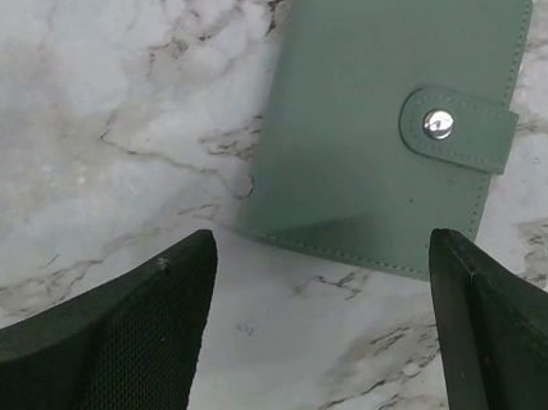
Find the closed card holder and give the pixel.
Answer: (384,159)
